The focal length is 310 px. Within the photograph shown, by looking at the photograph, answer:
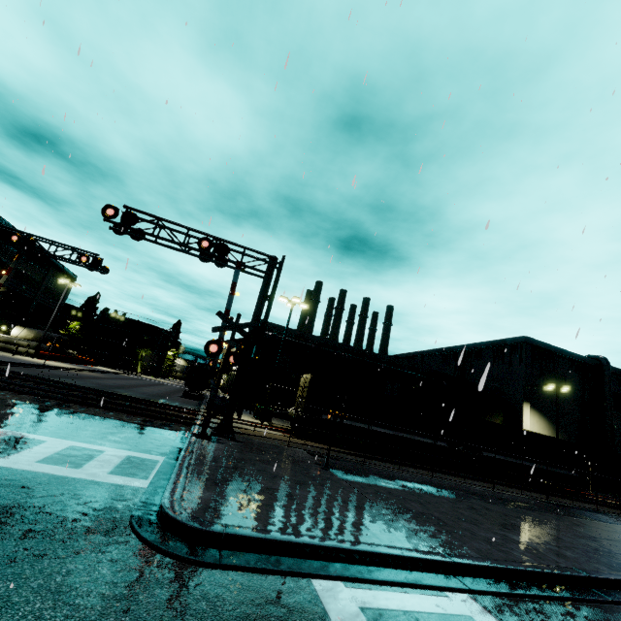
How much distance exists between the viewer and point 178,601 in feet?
11.5

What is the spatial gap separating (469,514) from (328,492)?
193 inches

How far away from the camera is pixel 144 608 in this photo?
3289mm

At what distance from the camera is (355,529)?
6254 mm

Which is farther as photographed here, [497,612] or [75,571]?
[497,612]

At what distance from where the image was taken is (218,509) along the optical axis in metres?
5.61

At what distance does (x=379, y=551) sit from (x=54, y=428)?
32.7ft

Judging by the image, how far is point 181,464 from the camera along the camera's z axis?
25.7 feet

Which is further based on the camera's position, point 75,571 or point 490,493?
point 490,493

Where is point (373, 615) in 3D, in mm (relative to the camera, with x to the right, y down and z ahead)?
(823, 4012, 4082)

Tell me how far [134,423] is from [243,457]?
5.96 m

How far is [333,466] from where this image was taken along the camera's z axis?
13.9 metres

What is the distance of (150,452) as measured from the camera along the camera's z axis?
935cm

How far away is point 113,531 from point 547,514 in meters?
16.5

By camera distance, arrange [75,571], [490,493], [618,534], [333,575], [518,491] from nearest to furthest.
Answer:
[75,571], [333,575], [618,534], [490,493], [518,491]

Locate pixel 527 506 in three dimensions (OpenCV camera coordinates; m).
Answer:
(11.05, 9.97, 15.83)

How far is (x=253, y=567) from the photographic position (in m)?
4.43

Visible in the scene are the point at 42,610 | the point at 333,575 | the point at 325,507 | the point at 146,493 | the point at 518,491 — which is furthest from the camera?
the point at 518,491

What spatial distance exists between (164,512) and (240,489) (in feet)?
7.46

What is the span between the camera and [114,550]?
417 cm

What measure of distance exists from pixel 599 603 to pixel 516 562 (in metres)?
1.53

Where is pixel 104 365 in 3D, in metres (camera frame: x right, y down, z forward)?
(-47.69, 12.68, 71.81)

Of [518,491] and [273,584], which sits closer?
[273,584]
